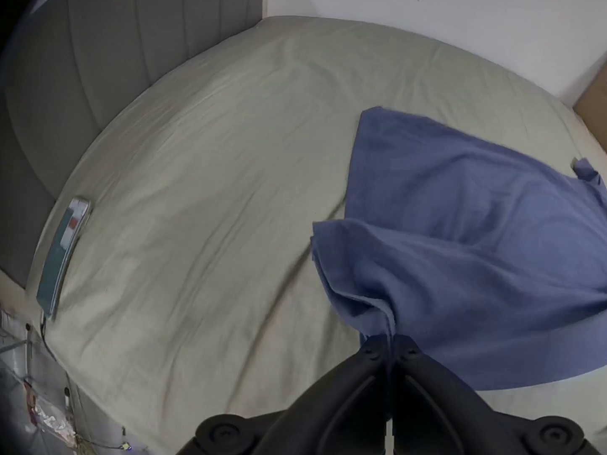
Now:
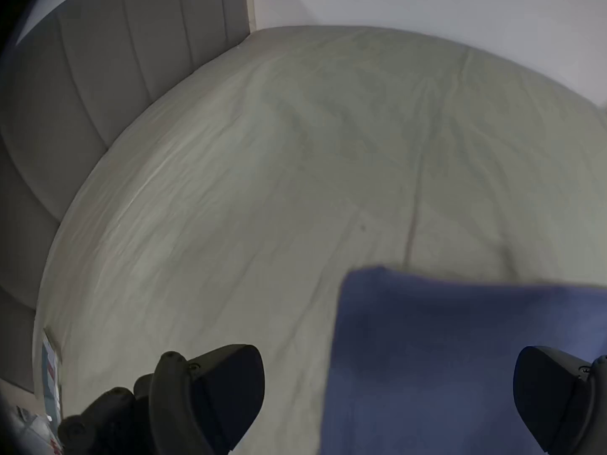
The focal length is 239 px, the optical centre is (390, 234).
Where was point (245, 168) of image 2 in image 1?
[296, 87]
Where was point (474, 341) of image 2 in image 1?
[429, 159]
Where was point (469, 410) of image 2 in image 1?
[430, 187]
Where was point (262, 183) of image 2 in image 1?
[309, 93]
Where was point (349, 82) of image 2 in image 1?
[354, 56]
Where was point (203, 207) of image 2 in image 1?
[270, 100]
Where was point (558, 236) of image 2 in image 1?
[484, 136]
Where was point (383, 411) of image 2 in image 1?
[381, 176]
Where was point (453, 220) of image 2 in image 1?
[416, 117]
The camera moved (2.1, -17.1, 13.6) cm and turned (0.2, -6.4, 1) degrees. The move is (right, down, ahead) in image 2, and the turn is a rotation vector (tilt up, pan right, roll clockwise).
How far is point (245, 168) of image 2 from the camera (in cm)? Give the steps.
In image 1: (296, 87)
Lens distortion: too large to triangulate
Depth by eye ≈ 20.0 cm
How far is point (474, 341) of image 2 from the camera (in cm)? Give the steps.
In image 1: (429, 159)
Lens distortion: too large to triangulate
Depth by eye ≈ 14.9 cm
